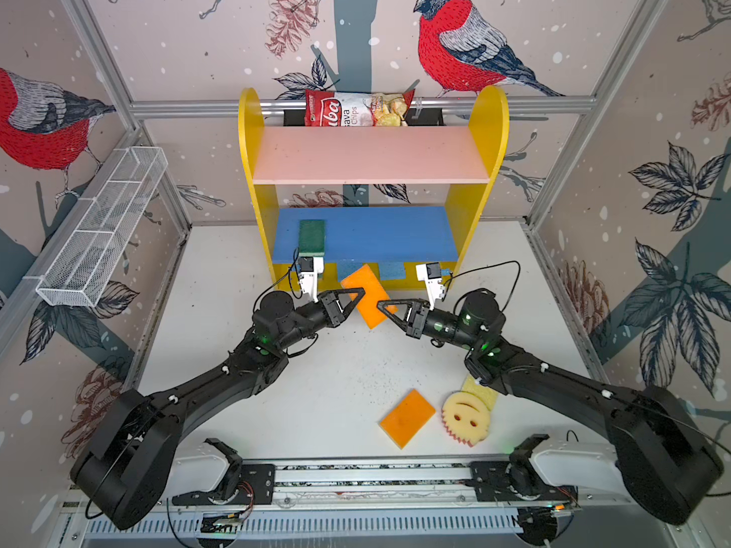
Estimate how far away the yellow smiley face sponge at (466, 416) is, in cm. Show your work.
Physical size ≈ 10.7 cm
Opposite edges: (449, 432), (483, 399)
Size in the image = √((483 - 449)² + (432 - 399)²) = 47 px
Focal length ≈ 370 px
Depth = focal length · physical size / size in the image = 370 · 10.7 / 47 = 84.2 cm
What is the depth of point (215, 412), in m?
0.526
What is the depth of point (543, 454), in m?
0.623
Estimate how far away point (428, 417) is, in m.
0.827
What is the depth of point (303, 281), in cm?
71.5
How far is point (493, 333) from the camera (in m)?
0.617
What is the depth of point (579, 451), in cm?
56.3
